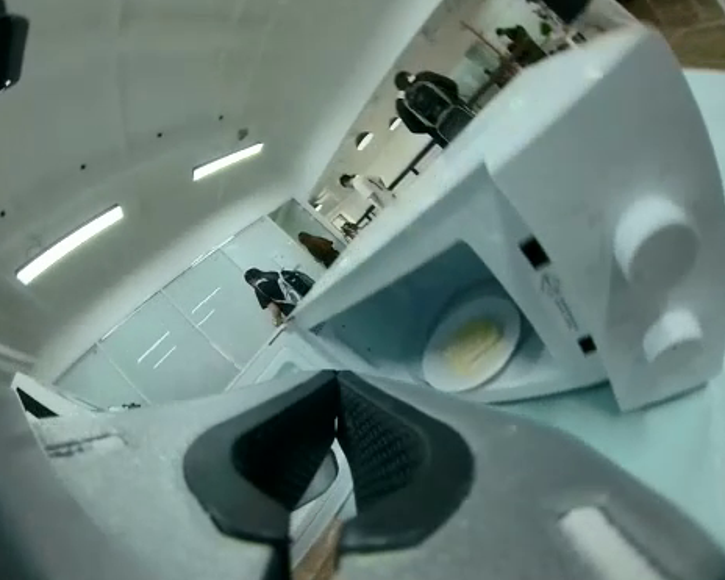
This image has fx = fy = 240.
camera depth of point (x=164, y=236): 297.7 centimetres
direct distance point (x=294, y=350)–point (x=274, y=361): 3.4 centimetres
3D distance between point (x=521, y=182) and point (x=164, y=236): 439.7 centimetres
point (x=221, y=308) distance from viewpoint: 309.1 centimetres
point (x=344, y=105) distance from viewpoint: 322.2 centimetres
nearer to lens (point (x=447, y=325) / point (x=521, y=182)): point (x=521, y=182)
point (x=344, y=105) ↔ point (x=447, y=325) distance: 424.2 centimetres
